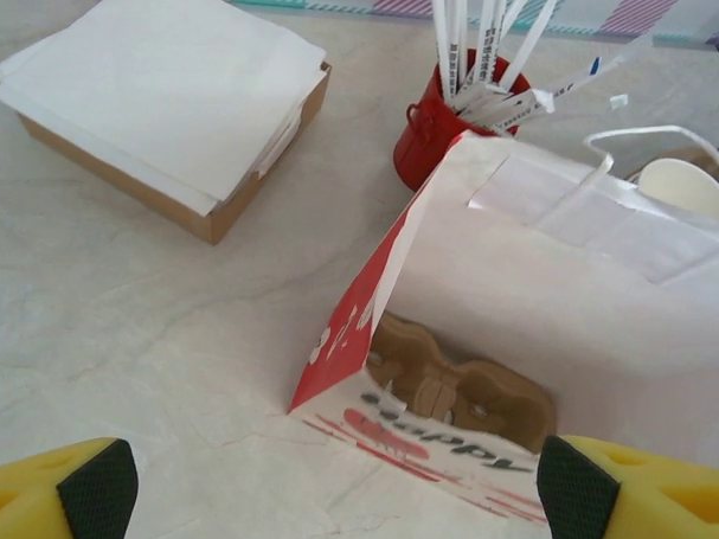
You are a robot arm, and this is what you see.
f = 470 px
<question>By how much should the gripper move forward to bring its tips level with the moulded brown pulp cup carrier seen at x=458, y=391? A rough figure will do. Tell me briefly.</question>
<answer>Roughly 26 centimetres.</answer>
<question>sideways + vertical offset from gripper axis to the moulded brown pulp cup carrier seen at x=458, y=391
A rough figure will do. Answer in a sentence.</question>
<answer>Go 11 centimetres right and 19 centimetres down.</answer>
